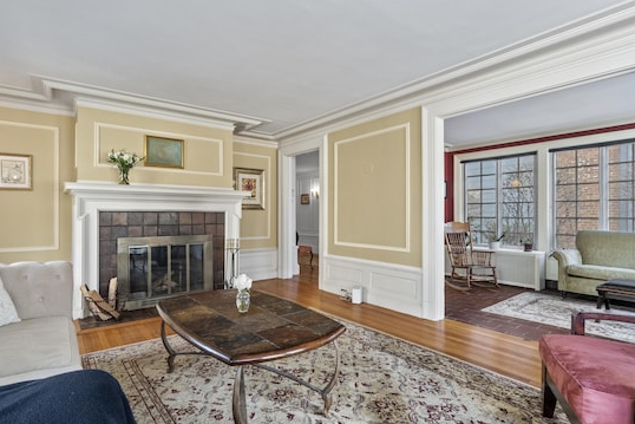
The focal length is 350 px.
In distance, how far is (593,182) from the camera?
563 cm

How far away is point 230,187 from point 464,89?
3.28 meters

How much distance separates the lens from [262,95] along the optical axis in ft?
13.4

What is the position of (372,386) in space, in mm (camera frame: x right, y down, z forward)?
(367, 1191, 2390)

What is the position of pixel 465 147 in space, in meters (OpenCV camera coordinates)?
(2.88, -1.27, 6.96)

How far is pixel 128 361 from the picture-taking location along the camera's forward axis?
266 cm

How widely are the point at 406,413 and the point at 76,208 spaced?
383cm

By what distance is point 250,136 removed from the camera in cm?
598

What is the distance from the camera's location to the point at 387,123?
4.47 metres

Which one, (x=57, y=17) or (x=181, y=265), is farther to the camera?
(x=181, y=265)

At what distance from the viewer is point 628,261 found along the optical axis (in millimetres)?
4932

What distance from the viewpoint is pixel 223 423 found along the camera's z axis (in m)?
1.93

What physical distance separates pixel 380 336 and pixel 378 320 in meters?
0.53

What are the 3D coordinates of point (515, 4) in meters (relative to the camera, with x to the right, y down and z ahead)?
(1.34, -1.42, 2.44)

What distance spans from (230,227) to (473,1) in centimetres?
387

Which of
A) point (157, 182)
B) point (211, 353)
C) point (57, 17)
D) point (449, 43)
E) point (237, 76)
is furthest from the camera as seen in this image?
point (157, 182)

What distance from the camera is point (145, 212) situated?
13.9 feet

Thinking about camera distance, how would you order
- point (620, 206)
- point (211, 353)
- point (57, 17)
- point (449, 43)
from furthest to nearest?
1. point (620, 206)
2. point (449, 43)
3. point (57, 17)
4. point (211, 353)

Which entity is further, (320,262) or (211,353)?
(320,262)

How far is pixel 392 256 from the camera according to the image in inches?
174

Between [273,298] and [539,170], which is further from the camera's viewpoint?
[539,170]

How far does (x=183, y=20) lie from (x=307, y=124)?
9.71 ft

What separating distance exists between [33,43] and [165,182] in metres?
2.06
